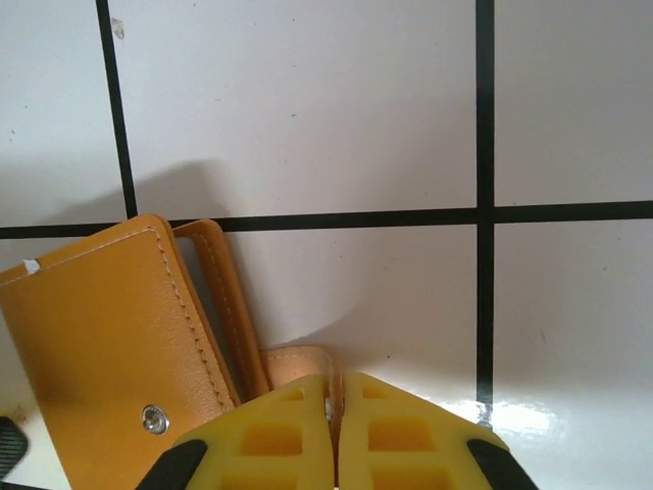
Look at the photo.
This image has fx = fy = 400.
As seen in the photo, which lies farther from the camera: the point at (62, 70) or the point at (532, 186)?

The point at (62, 70)

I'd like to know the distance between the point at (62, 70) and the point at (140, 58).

~27 millimetres

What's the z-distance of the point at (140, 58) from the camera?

~111 millimetres

